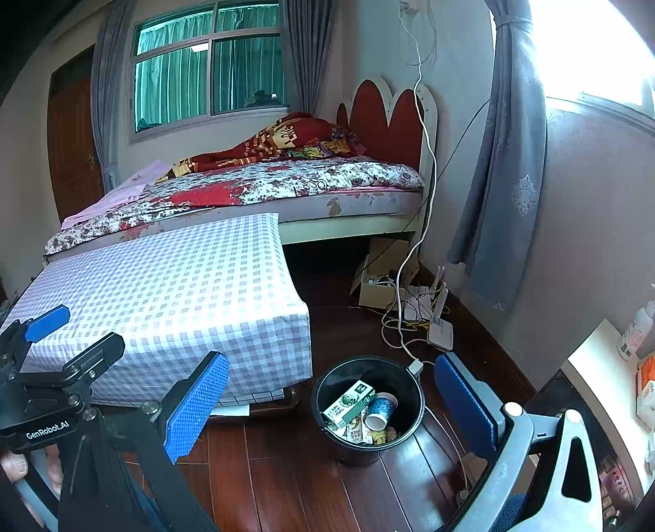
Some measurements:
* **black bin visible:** yes
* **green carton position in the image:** <347, 403>
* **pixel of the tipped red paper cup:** tipped red paper cup not found
